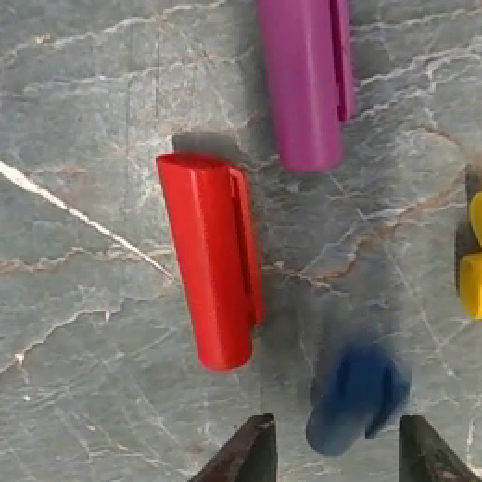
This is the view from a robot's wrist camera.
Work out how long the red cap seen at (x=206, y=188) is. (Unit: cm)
4.0

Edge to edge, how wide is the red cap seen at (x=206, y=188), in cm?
1.4

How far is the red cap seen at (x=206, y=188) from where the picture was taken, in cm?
12.3

